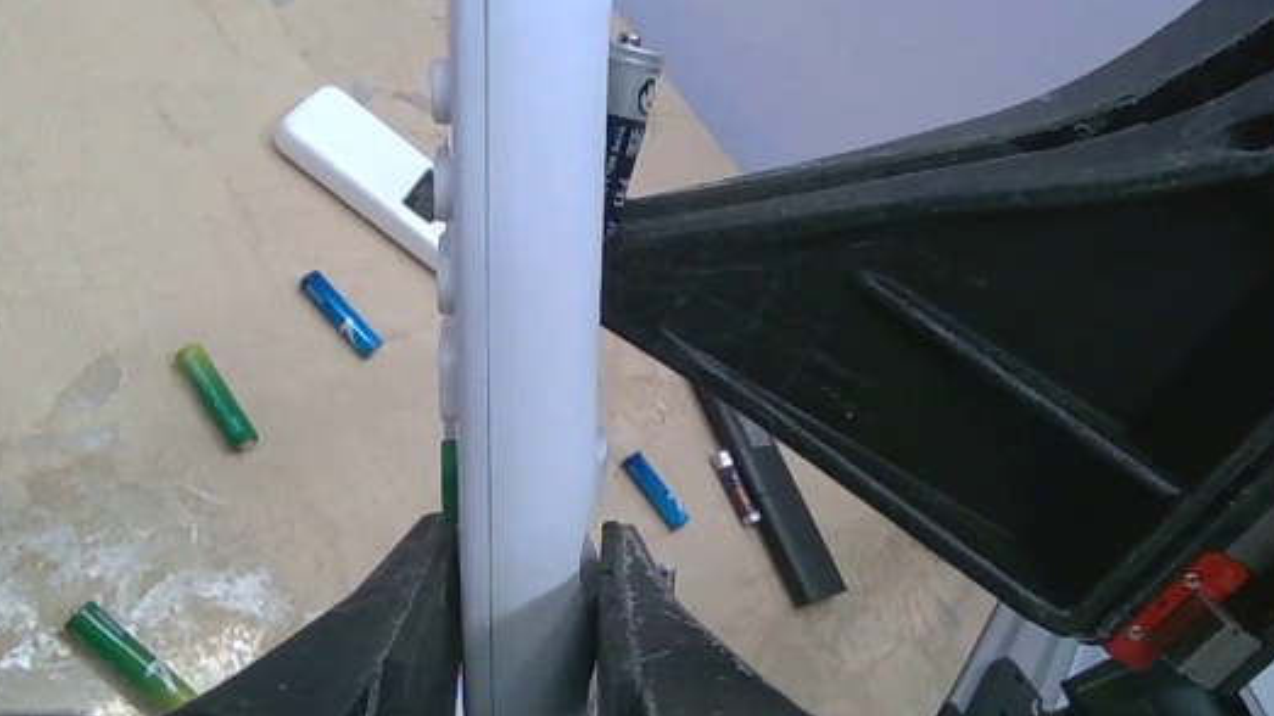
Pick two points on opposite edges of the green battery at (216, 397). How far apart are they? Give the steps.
Physical size: about 4.5 cm
Opposite edges: (184, 346), (248, 447)
Apparent size = sqrt((248 - 184)^2 + (447 - 346)^2) = 120 px
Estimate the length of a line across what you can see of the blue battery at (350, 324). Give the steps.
Physical size: about 4.3 cm
Opposite edges: (305, 276), (375, 351)
Apparent size = sqrt((375 - 305)^2 + (351 - 276)^2) = 103 px
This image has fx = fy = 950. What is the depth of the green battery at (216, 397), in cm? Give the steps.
Distance = focal length * physical size / apparent size = 950 * 4.5 / 120 = 35.6 cm
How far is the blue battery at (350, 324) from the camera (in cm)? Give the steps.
Distance = focal length * physical size / apparent size = 950 * 4.3 / 103 = 39.7 cm
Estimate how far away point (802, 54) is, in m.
0.735
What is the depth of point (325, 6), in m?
0.529
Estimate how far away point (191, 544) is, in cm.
31.7
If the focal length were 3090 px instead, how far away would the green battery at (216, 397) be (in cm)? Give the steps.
Distance = focal length * physical size / apparent size = 3090 * 4.5 / 120 = 115.9 cm
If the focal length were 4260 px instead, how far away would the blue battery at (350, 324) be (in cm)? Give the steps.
Distance = focal length * physical size / apparent size = 4260 * 4.3 / 103 = 177.8 cm
